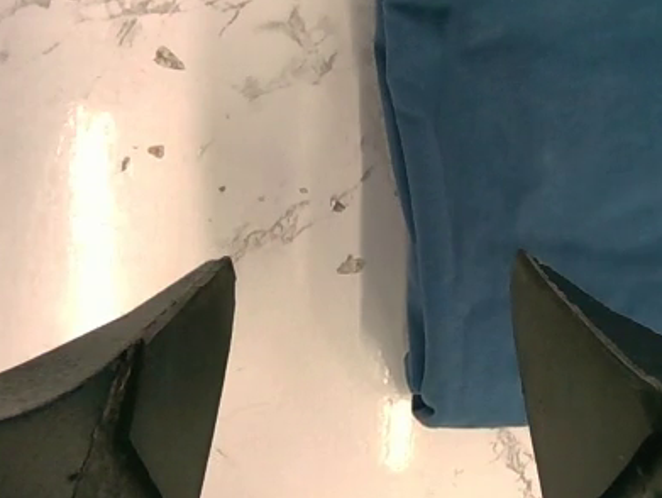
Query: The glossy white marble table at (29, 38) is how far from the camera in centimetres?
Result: Approximately 23.1 cm.
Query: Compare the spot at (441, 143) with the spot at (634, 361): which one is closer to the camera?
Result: The spot at (634, 361) is the nearer one.
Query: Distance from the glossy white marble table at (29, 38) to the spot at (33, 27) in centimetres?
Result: Close to 0.4 cm.
